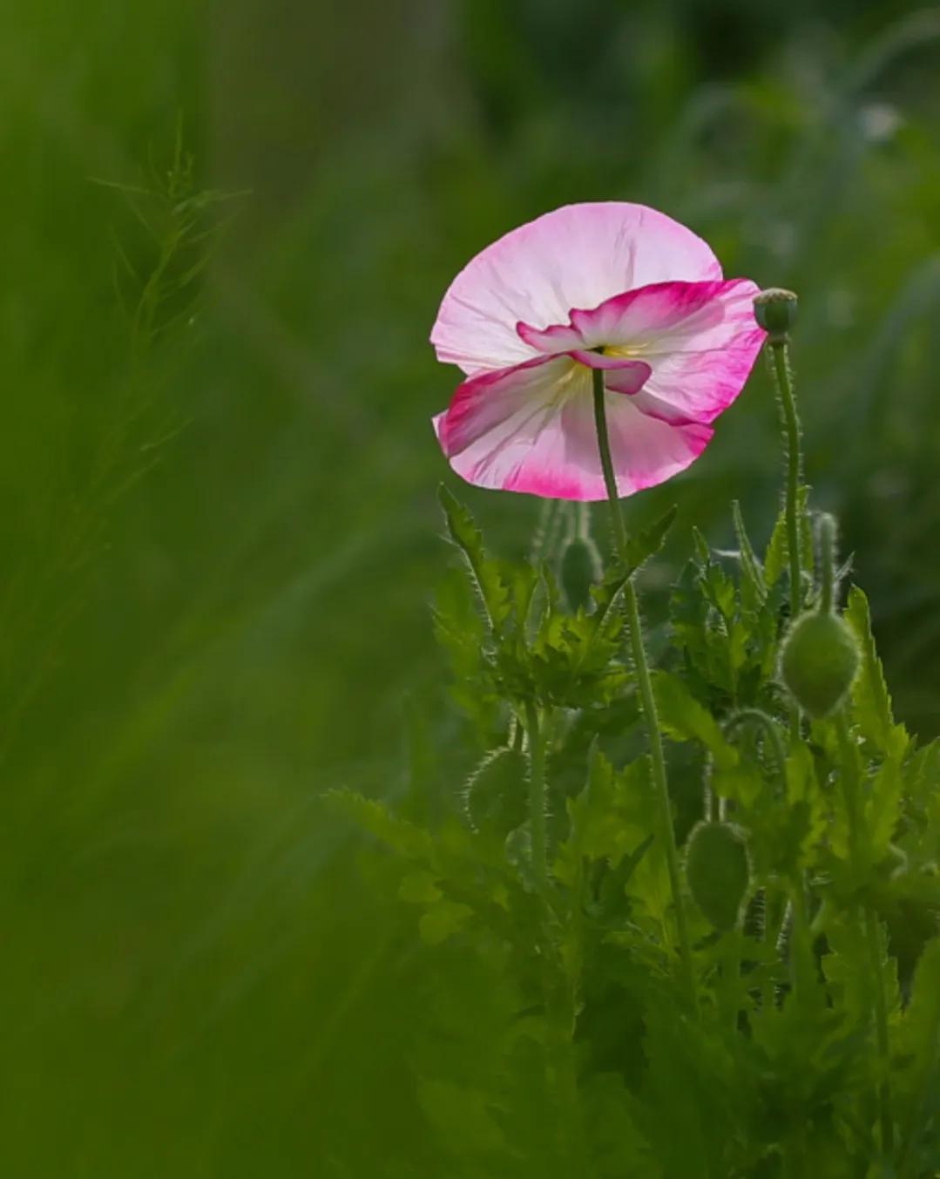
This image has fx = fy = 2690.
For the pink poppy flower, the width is 7.2 centimeters.
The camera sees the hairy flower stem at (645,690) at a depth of 52.5 centimeters.
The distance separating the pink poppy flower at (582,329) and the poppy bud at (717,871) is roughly 11.3 centimeters.
